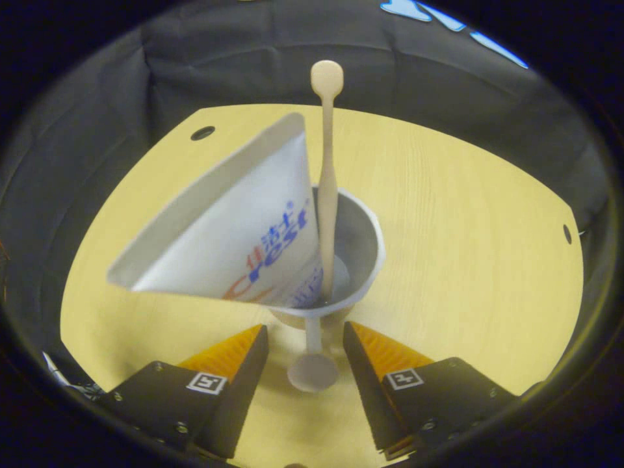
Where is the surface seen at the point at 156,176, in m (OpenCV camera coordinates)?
(-0.305, -0.142, 0.334)

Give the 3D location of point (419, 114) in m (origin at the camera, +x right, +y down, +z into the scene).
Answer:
(0.264, -0.335, 0.397)

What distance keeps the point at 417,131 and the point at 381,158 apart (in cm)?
16.4

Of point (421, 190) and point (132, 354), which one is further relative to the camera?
point (421, 190)

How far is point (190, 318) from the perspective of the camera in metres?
0.19

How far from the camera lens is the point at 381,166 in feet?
1.00

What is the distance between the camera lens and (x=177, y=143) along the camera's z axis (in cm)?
39.0

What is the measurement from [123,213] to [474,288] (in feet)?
1.90

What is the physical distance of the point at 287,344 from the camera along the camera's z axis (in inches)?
6.88

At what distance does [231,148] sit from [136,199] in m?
0.22

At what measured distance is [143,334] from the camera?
0.553 ft

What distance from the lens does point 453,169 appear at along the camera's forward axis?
303 millimetres

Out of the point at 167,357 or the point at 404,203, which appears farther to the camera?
the point at 404,203

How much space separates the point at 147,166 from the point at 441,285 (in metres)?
0.59

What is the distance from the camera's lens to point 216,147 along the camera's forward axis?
13.93 inches

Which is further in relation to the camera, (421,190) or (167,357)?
(421,190)

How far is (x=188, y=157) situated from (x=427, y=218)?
0.43 m

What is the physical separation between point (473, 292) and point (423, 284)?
0.08 metres

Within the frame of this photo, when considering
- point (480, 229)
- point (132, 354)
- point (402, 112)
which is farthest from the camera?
point (402, 112)

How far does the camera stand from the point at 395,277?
21.8 centimetres

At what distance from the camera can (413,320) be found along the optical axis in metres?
0.19

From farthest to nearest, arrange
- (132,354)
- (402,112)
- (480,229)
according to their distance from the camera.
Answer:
(402,112)
(480,229)
(132,354)

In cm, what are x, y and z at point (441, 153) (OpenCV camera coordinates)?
(24.4, -17.7, 32.5)
